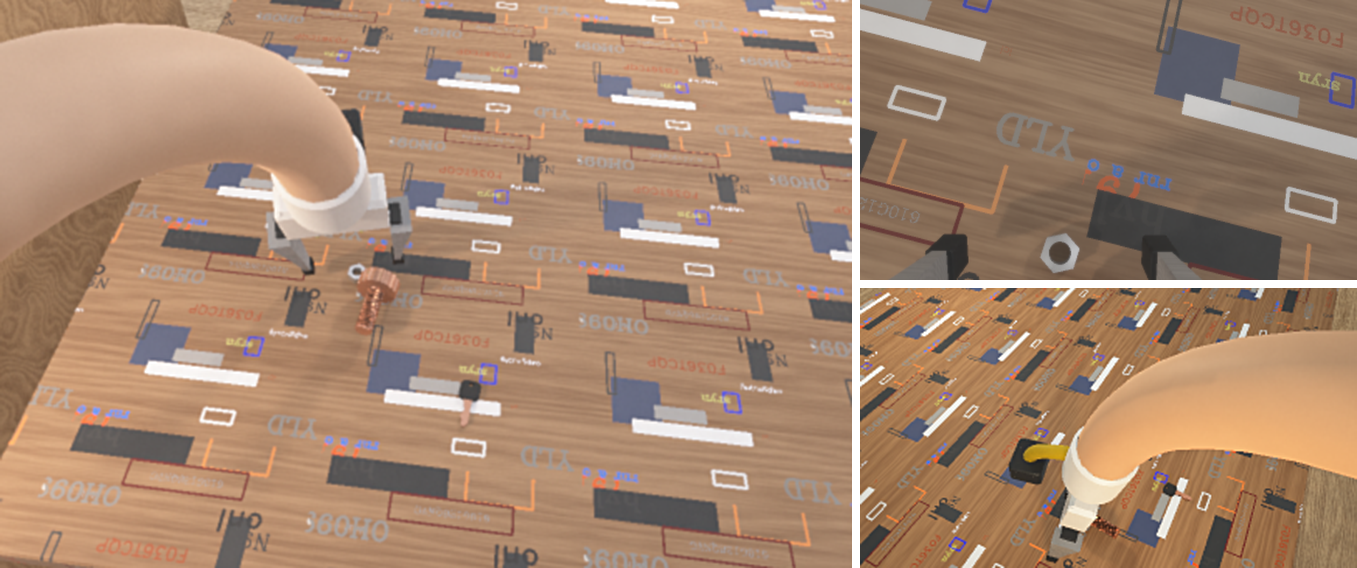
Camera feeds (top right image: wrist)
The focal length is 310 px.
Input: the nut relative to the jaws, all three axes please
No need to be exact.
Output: Move the gripper 2 mm right, 11 mm down and 8 mm forward.
